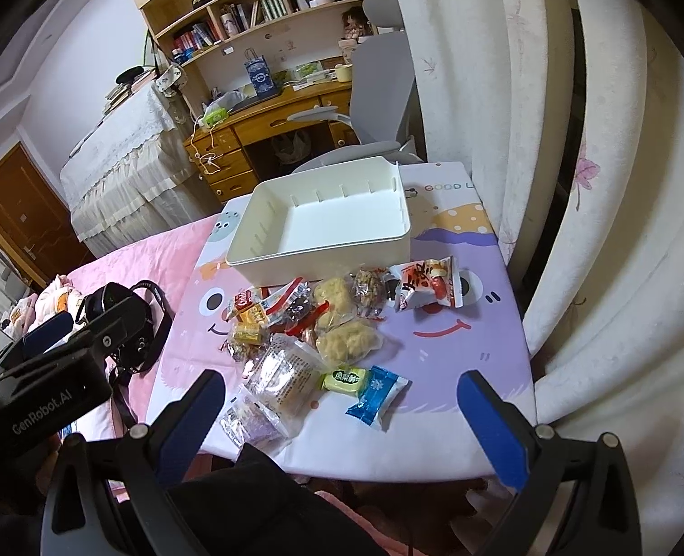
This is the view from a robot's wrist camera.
Estimate depth: pixel (487, 258).
1: 0.200 metres 2: 0.423 metres 3: 0.896 metres
2: 0.423 metres
From pixel (487, 258), how far is pixel (206, 201)?
1: 0.686 metres 2: 1.700 metres 3: 1.080 metres
2: 1.700 metres
Say the depth of pixel (342, 77).
1: 0.510 metres 2: 1.091 metres
2: 1.091 metres
For this image, determine the depth of pixel (301, 174).
1: 0.826 metres 2: 1.203 metres 3: 0.389 metres 4: 0.566 metres
4: 0.566 metres
Relative to pixel (361, 132), how far back does pixel (206, 201) sit?
1: 0.873 metres 2: 0.572 metres 3: 1.333 metres 4: 0.375 metres
2: 0.572 metres
How far off is pixel (388, 158) from whoever took this picture?
1: 2.606 metres 2: 0.743 metres 3: 1.391 metres 4: 4.880 metres
2: 0.743 metres
how far is it pixel (361, 132) to pixel (301, 174)
1: 1.095 metres 2: 0.623 metres 3: 1.926 metres 4: 3.386 metres
2: 0.623 metres
